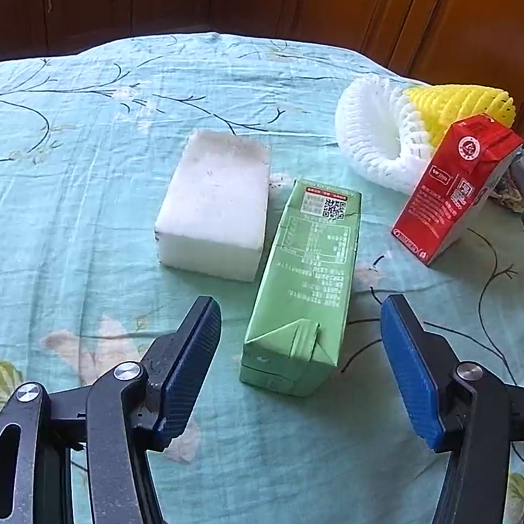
Q1. In the real world, how wide is the green carton seen at (x=306, y=289)?
A1. 1.3 in

